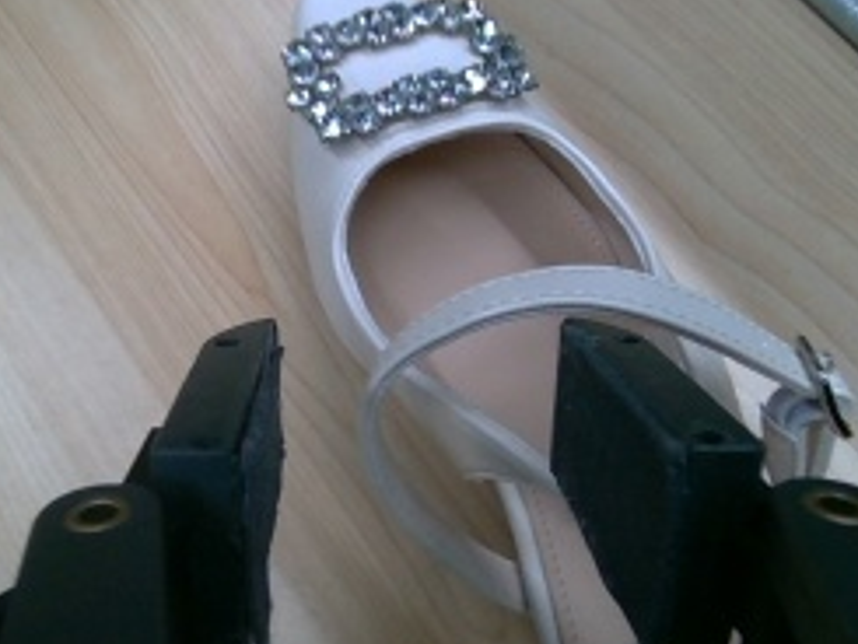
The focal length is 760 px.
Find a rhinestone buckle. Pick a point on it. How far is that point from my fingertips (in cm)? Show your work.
Where the fingertips would meet: at (416, 369), depth ≈ 11.2 cm
Rhinestone buckle: at (425, 92), depth ≈ 17.4 cm
Forward = object depth - fingertip depth = 17.4 - 11.2 = 6.2 cm
Right of the fingertips ≈ 0.7 cm
Down from the fingertips ≈ -6.0 cm
Straight-line distance = √(forward² + right² + down²) = √(6.2² + 0.7² + (-6.0)²) = 8.7 cm
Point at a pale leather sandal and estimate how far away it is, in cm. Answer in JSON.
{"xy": [474, 232], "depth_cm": 21.1}
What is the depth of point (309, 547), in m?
0.191
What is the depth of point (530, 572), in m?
0.180
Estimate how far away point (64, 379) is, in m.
0.203
